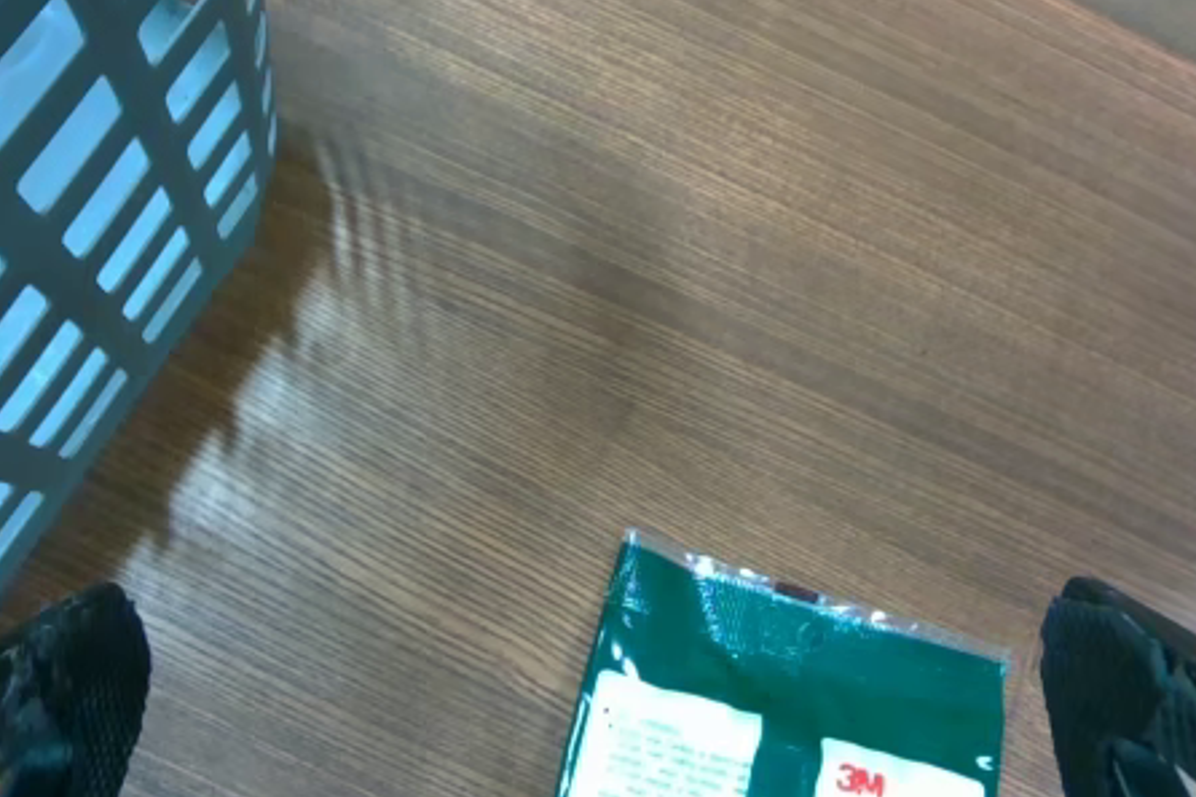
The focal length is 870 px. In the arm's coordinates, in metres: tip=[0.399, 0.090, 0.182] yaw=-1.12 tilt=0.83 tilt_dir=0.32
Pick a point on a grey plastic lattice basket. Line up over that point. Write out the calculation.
Grey plastic lattice basket: at (12, 122)
Spot straight below the gripper: (504, 649)
Offset right in the image ≈ -0.095 m
Offset up in the image ≈ 0.080 m
Image right, in the arm's axes = (cos(yaw), sin(yaw)) = (cos(-1.12), sin(-1.12)) = (0.436, -0.900)
Image up, in the arm's axes = (-sin(yaw), cos(yaw)) = (0.900, 0.436)
Move = offset right * image right + offset up * image up = -0.095 * (0.436, -0.900) + 0.080 * (0.900, 0.436) = (0.031, 0.120) m
Goal = tip + move = (0.399, 0.090) + (0.031, 0.120) = (0.430, 0.210) m
Distance to move = sqrt(0.031^2 + 0.120^2) = 0.124 m
Lined up already (within 0.02 m)? 0.124 >= 0.02, so no
